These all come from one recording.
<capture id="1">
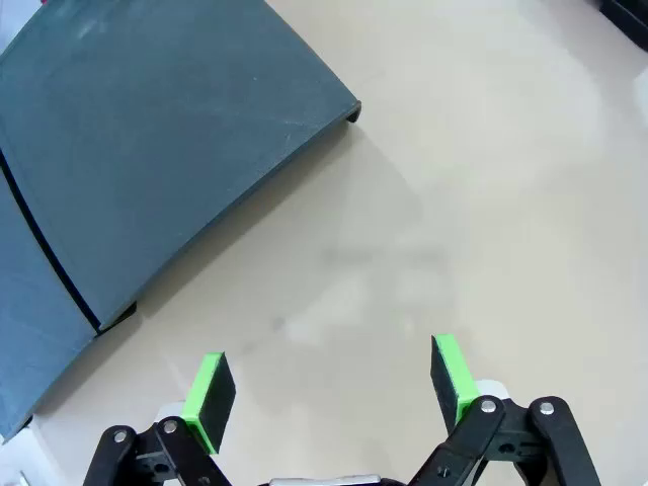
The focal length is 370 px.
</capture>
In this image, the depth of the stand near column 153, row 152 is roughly 20 cm.
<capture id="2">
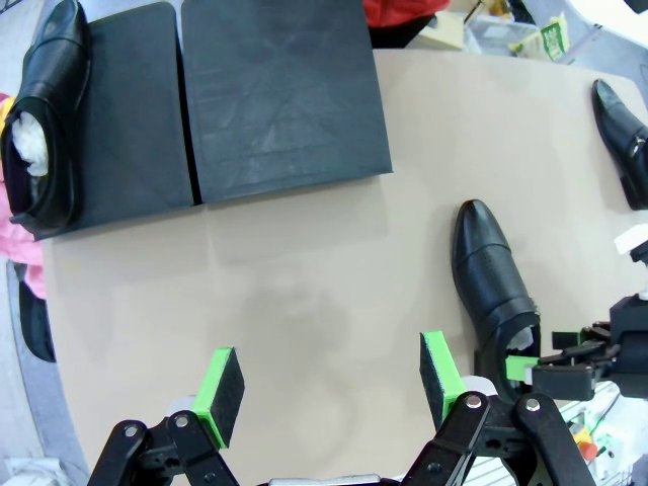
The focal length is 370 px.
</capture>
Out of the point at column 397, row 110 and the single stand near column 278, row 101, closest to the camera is the single stand near column 278, row 101.
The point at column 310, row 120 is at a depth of 38 cm.
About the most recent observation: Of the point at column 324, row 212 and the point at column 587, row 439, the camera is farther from the point at column 587, row 439.
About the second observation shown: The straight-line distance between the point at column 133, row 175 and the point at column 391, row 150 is 32 cm.
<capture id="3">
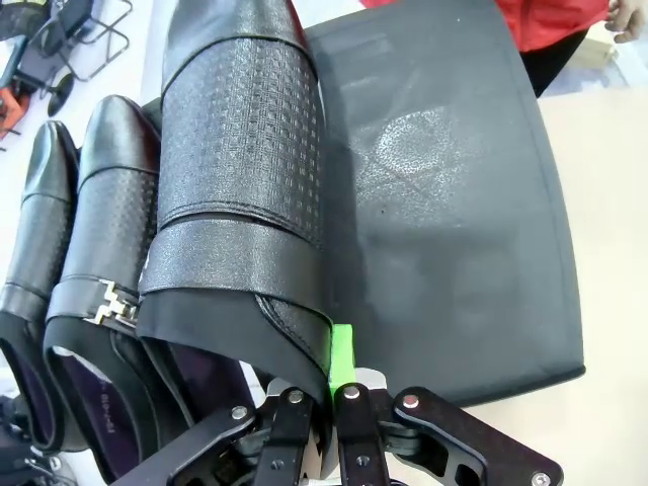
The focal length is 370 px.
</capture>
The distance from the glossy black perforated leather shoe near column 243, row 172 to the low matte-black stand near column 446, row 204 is 12 cm.
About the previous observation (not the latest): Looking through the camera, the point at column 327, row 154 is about 39 cm away.
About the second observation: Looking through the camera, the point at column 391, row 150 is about 47 cm away.
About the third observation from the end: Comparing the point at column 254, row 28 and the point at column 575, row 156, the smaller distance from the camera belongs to the point at column 254, row 28.
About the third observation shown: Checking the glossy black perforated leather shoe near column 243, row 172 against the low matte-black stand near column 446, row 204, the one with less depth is the glossy black perforated leather shoe.
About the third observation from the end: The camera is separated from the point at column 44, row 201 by 20 cm.
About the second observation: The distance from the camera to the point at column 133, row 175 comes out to 35 cm.
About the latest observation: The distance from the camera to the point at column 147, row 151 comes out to 21 cm.
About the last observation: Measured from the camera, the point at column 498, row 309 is 19 cm away.
